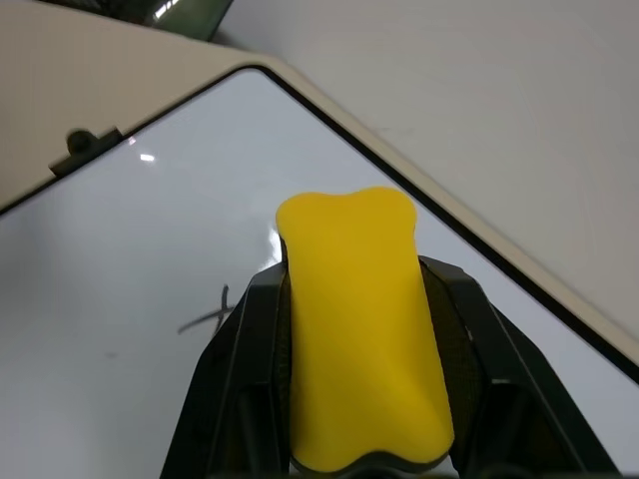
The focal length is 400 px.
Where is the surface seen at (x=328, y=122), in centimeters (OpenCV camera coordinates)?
(0.6, -5.0, 16.9)

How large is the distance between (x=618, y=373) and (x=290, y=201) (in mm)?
112

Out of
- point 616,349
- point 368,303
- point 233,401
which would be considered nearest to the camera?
point 233,401

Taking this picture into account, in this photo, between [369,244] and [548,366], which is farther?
[369,244]

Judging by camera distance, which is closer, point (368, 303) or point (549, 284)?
point (368, 303)

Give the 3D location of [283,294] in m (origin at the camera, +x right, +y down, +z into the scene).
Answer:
(-0.007, 0.012, 0.083)

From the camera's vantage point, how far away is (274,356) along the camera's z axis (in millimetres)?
65

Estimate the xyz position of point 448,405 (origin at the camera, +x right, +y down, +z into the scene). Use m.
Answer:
(0.025, 0.031, 0.073)

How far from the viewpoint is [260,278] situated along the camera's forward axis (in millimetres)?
89

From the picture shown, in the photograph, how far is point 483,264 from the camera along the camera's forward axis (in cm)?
13.6

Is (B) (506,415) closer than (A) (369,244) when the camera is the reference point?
Yes

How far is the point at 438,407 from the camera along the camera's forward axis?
0.239 feet

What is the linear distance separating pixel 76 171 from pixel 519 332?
0.171m

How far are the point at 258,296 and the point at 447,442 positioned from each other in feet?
0.143

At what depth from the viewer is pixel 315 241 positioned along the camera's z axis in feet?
0.308

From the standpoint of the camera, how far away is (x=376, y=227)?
9.7 cm

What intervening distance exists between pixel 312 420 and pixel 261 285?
0.028 meters

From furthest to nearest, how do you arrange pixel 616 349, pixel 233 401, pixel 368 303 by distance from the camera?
1. pixel 616 349
2. pixel 368 303
3. pixel 233 401

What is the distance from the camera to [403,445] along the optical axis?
6.9cm

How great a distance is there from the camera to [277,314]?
2.89 inches

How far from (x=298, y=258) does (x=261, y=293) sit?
0.59 inches

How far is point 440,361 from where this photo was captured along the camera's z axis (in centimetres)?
7.8
